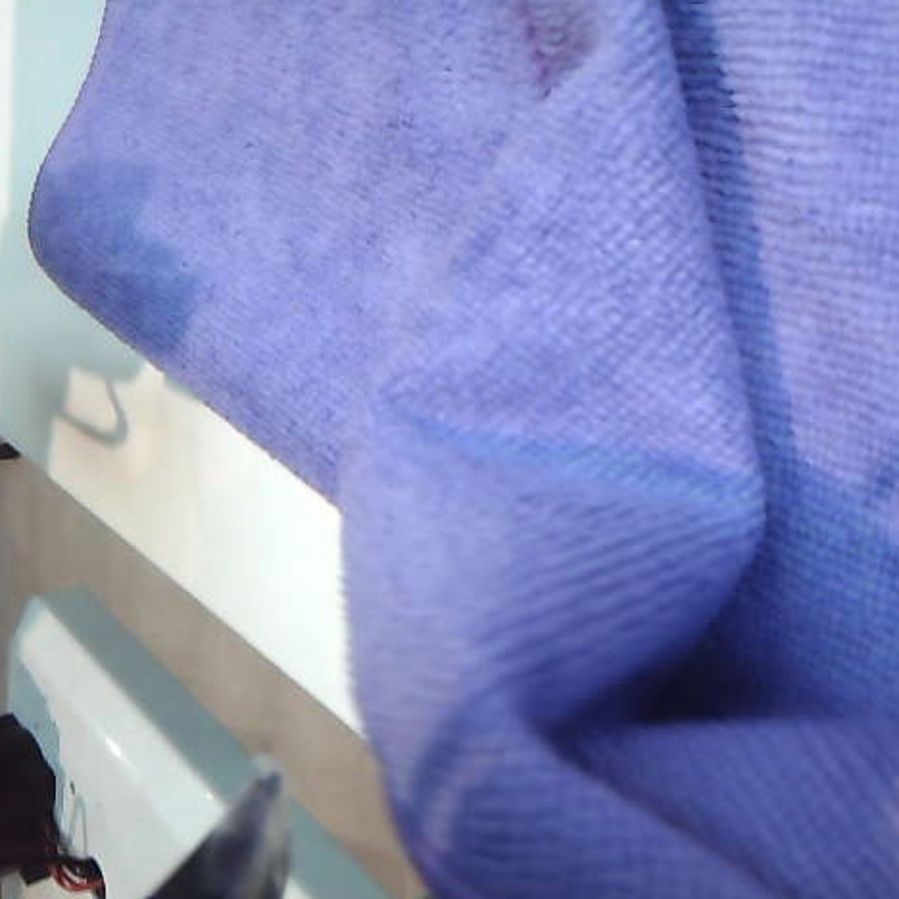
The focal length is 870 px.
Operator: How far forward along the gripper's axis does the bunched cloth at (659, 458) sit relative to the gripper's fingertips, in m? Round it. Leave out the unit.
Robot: 0.04
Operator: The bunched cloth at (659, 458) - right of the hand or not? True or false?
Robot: true
